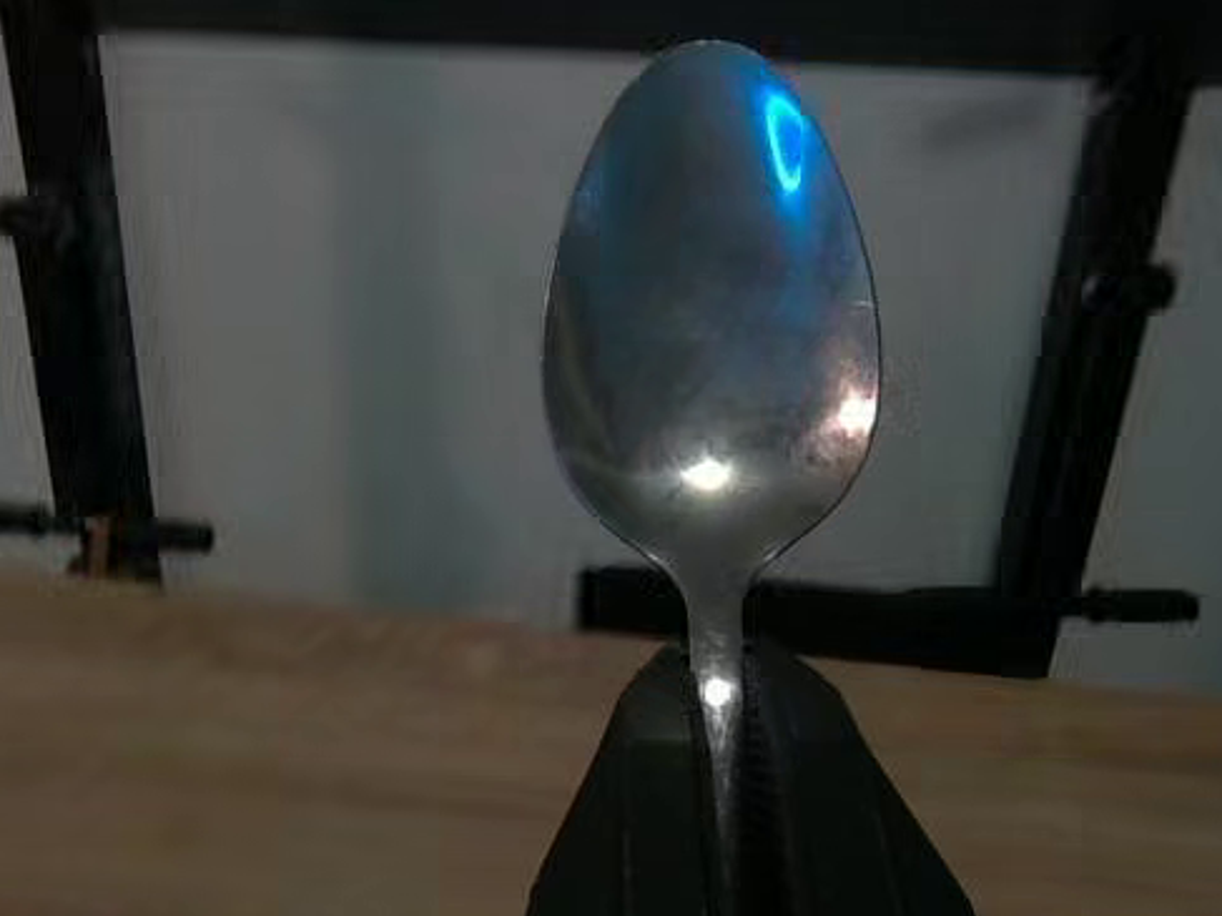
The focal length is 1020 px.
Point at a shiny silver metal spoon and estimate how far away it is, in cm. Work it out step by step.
Pixel: (713, 380)
Edges: (570, 481), (851, 481)
Size in the image = 851 − 570 = 281 px
Physical size ≈ 3.2 cm
Depth = focal length × physical size / size in the image = 1020 × 3.2 / 281 = 11.6 cm
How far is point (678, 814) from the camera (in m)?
0.075
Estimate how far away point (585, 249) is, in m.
0.122
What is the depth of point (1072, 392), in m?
0.765
